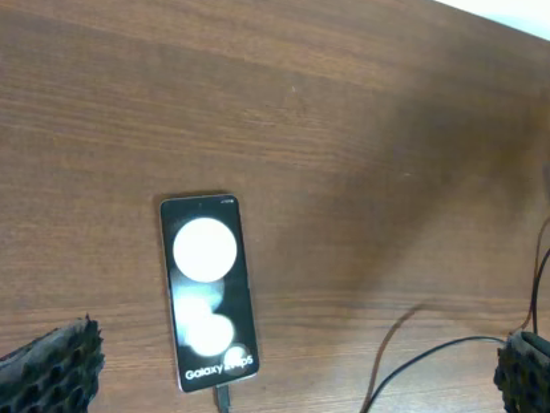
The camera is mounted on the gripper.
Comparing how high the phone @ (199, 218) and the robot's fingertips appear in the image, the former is higher.
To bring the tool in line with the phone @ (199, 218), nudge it left.
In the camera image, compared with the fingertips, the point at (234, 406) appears lower.
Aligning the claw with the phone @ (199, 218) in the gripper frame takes 10 cm left and 12 cm down.
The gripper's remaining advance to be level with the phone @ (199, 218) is 27 cm.
